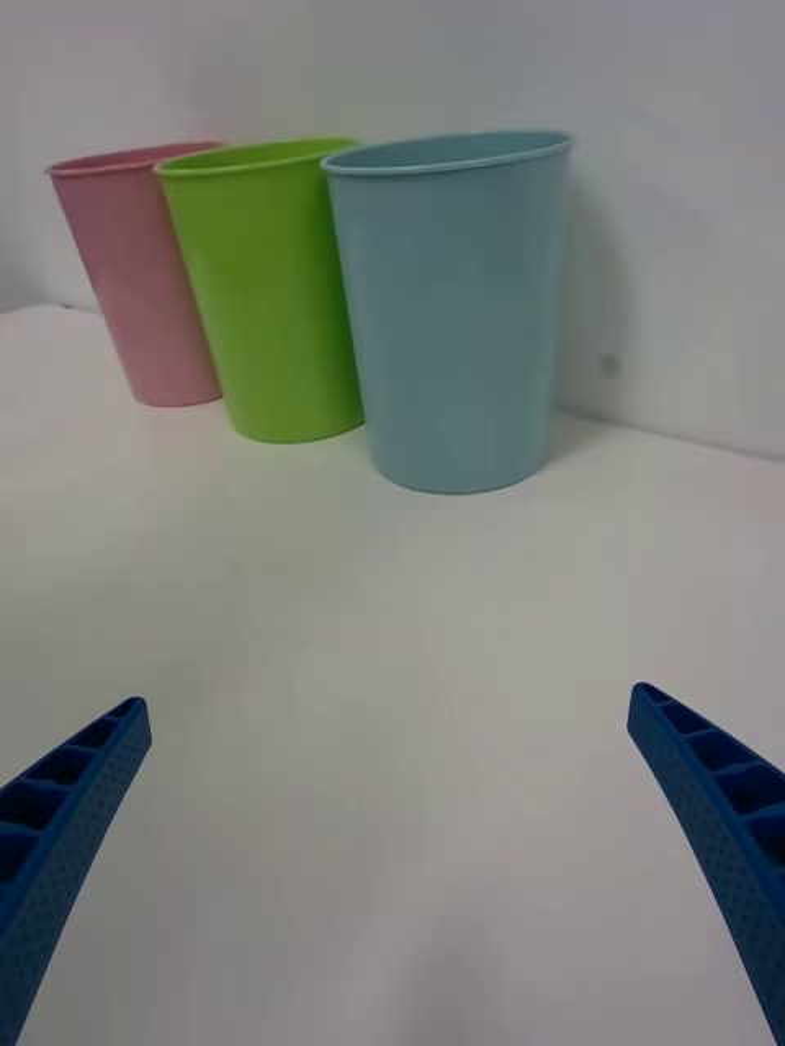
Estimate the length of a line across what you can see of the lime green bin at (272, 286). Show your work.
Actual size: about 26.7 cm
Opposite edges: (256, 146), (283, 442)
Size in the image = sqrt((283 - 256)^2 + (442 - 146)^2) = 297 px
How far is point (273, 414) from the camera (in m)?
0.561
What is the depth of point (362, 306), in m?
0.432
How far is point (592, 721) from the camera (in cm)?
31.3
